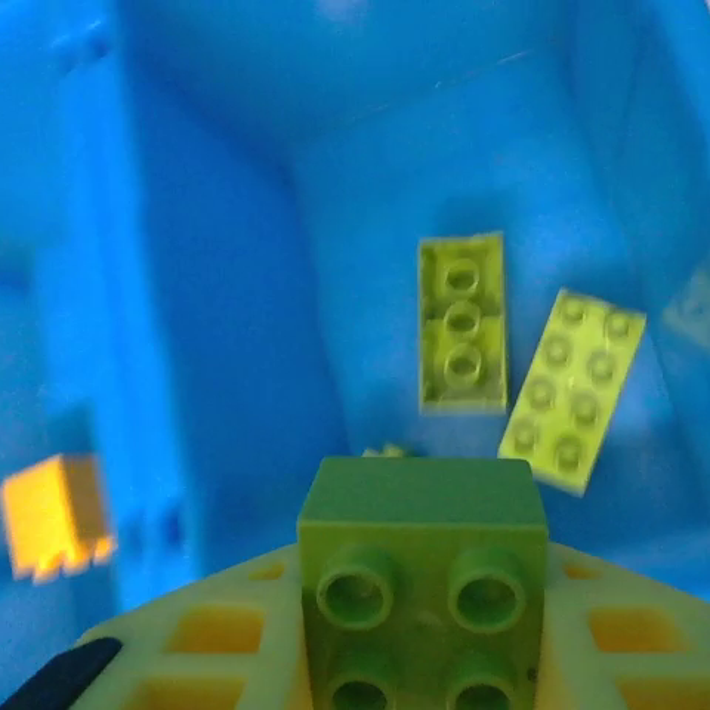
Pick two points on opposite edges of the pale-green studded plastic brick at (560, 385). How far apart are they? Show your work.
Physical span ≈ 3.1 cm
Edges: (528, 373), (614, 405)
Span in pixels = √((614 − 528)² + (405 − 373)²) = 92 px
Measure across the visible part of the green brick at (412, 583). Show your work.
Physical span ≈ 3.0 cm
Edges: (303, 583), (543, 583)
Span in pixels = 543 − 303 = 240 px
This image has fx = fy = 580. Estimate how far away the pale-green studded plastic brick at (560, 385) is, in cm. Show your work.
Distance = focal length × physical span ÷ span in pixels = 580 × 3.1 ÷ 92 = 19.5 cm
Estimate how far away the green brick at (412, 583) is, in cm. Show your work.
Distance = focal length × physical span ÷ span in pixels = 580 × 3.0 ÷ 240 = 7.2 cm
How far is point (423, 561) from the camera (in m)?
0.070
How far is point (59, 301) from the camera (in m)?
0.290
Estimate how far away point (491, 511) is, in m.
0.072
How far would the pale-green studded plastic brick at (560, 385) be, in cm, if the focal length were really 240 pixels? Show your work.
Distance = focal length × physical span ÷ span in pixels = 240 × 3.1 ÷ 92 = 8.1 cm
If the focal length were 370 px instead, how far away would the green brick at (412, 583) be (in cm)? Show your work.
Distance = focal length × physical span ÷ span in pixels = 370 × 3.0 ÷ 240 = 4.6 cm
